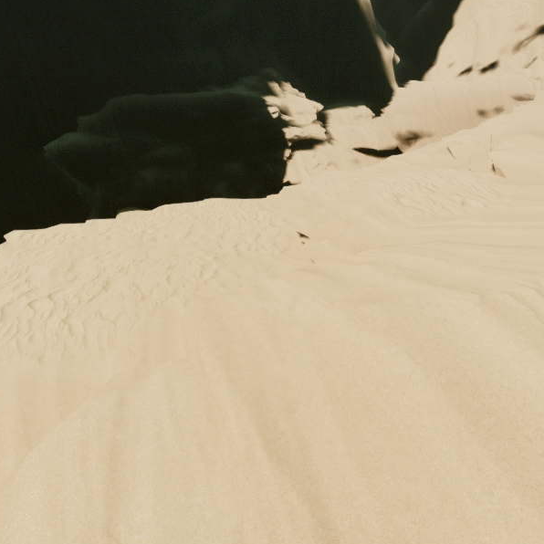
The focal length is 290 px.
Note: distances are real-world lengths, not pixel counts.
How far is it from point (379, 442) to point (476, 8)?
43157 mm

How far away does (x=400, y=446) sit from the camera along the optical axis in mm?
2325

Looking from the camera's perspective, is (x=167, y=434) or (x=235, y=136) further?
(x=235, y=136)

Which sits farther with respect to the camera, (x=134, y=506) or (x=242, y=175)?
(x=242, y=175)

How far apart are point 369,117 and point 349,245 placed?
79.7ft

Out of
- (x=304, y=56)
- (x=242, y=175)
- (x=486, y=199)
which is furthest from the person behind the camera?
(x=304, y=56)

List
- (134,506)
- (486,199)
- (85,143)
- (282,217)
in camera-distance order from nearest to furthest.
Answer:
1. (134,506)
2. (486,199)
3. (282,217)
4. (85,143)

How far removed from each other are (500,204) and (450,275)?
565 centimetres

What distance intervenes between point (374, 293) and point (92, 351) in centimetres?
538

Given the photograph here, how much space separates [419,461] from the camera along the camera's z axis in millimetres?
2226

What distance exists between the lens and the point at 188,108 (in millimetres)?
19147

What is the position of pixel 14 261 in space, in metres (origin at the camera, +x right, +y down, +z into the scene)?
(-7.34, -0.29, 8.17)

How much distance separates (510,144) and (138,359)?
12323 millimetres

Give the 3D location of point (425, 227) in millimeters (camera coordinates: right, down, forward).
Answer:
(3297, -945, 6374)

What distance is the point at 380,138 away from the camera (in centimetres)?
2306

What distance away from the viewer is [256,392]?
292 centimetres

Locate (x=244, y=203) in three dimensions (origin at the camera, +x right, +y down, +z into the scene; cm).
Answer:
(-145, -354, 1514)

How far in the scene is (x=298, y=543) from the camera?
2244 millimetres

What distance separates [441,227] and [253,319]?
15.1 ft

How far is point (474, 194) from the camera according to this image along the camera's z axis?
8016 millimetres

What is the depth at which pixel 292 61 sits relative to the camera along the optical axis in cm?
2587

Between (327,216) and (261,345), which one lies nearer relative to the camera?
(261,345)

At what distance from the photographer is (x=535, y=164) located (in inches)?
334
